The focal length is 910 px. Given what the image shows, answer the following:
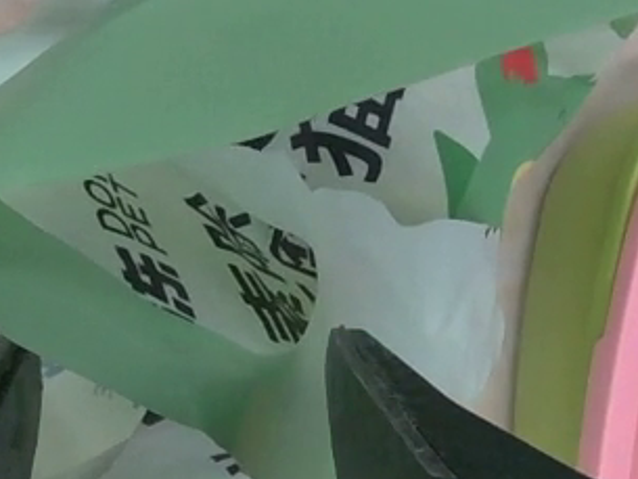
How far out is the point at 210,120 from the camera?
107 millimetres

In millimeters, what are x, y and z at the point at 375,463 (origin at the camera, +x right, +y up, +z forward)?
(6, -27, 110)

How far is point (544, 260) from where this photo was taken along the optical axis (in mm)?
364

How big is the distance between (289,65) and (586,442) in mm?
238

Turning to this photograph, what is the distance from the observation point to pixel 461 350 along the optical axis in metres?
0.209

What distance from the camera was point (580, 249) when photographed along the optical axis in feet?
1.091

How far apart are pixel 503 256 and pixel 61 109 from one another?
0.290 meters

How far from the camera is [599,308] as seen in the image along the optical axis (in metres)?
0.307

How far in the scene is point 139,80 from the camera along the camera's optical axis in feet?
0.364

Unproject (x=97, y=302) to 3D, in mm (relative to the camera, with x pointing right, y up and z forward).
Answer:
(-36, -10, 145)

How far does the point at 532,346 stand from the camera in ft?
1.204

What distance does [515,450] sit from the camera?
0.096 metres

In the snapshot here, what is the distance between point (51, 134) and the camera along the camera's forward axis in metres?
0.116

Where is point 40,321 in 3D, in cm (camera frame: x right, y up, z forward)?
(-4.3, -1.3, 13.6)
